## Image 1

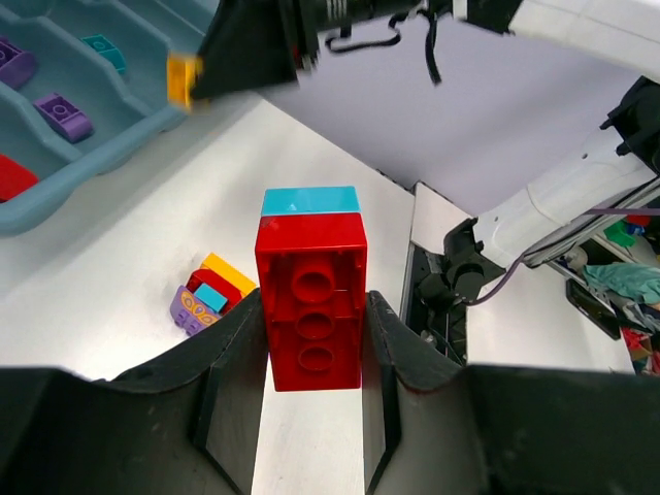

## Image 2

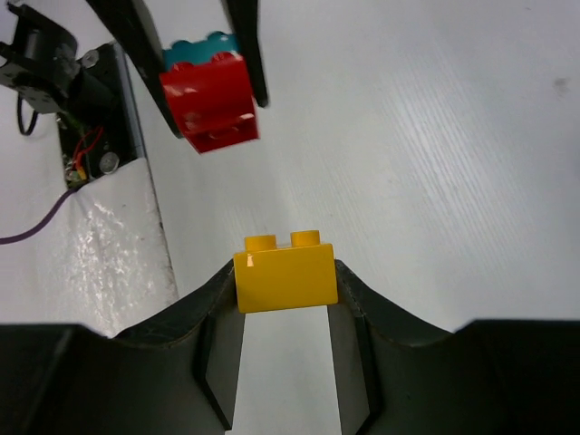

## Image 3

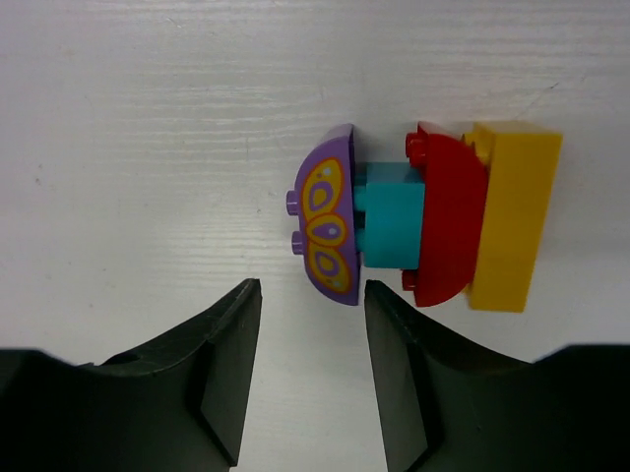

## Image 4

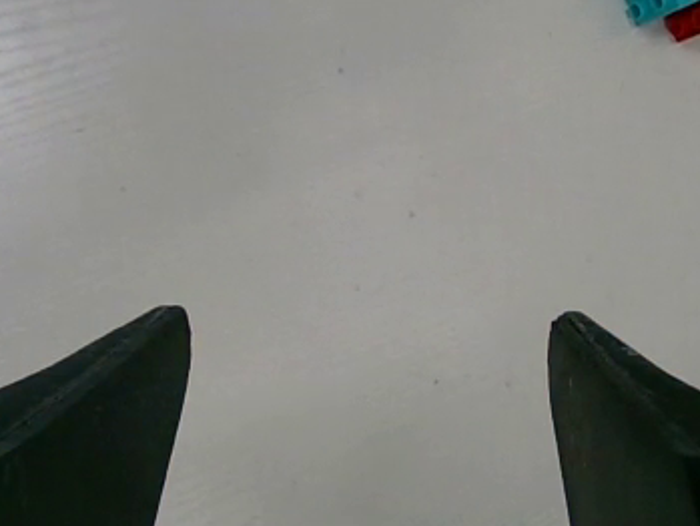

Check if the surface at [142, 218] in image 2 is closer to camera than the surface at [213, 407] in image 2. No
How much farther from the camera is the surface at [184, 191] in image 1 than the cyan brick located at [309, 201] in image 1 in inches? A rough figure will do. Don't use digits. Fifteen inches
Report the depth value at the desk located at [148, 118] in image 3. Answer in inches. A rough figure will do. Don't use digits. Six inches
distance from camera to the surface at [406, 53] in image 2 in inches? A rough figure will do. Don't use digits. Fifteen inches
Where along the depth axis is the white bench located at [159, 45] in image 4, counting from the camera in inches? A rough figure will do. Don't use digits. Twelve inches
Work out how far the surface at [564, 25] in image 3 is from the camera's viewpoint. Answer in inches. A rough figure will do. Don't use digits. Five inches
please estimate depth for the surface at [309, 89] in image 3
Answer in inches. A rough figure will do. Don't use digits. Six inches
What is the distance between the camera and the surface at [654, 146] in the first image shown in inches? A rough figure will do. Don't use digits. Fifteen inches
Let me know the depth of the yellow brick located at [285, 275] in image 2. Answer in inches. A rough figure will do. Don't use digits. Four inches
